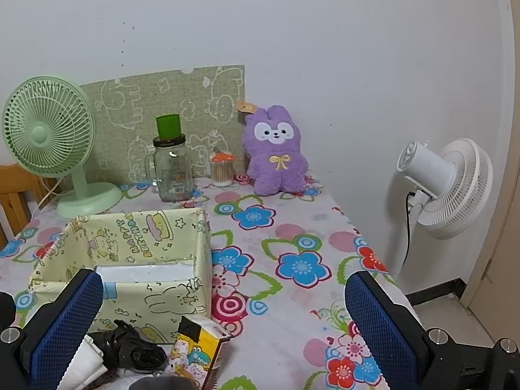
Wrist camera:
What camera-frame translation would place the small printed carton at pixel (x=200, y=354) exactly where the pale yellow cartoon-print fabric box at pixel (x=150, y=301) is (left/right, up/down, forward/back)?
1: 50mm to the right / 38mm up / 31mm forward
2: 50mm to the left / 38mm down / 31mm forward
3: 50mm to the left / 38mm up / 31mm forward
4: 50mm to the right / 38mm down / 31mm forward
Answer:
3: 50mm to the left / 38mm up / 31mm forward
State whether the green desk fan at pixel (x=55, y=143) lies to the right or left of the small printed carton at pixel (x=200, y=354) as seen in the image.
1: left
2: right
Answer:
1: left
To put the folded white cloth at pixel (x=79, y=373) where the small printed carton at pixel (x=200, y=354) is, should it go right or left in the photo?
1: right
2: left
Answer:
1: right
Relative to the purple plush rabbit at pixel (x=276, y=151), tell me if the crumpled black bag at pixel (x=131, y=346) is right or left in the image.
1: right
2: left
Answer:
2: left
The cotton-swab jar at pixel (x=222, y=170) stays put; to reach it, must the folded white cloth at pixel (x=79, y=373) move farther from the camera or closer to it?
1: farther
2: closer
Answer:
1: farther
